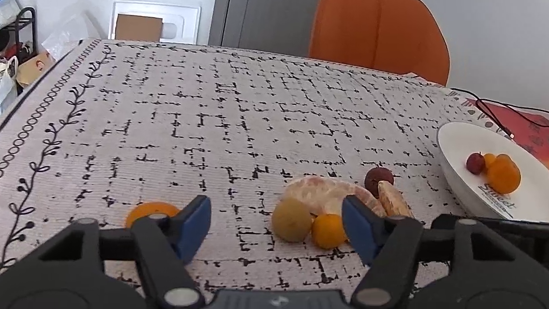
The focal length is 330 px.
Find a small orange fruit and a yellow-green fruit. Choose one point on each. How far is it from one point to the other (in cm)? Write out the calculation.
Small orange fruit: pixel (326, 230), depth ≈ 20.3 cm
Yellow-green fruit: pixel (292, 219), depth ≈ 20.3 cm
Difference across the image ≈ 2.3 cm
Depth difference = 20.3 - 20.3 = 0.0 cm
Distance = sqrt(difference across the image^2 + depth difference^2) = sqrt(2.3^2 + 0.0^2) = 2.3 cm
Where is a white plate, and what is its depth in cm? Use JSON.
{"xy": [541, 198], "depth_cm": 29.8}
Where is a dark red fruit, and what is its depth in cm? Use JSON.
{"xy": [475, 162], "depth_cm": 32.6}
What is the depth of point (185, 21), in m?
1.574
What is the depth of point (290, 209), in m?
0.207
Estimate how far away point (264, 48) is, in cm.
175.5
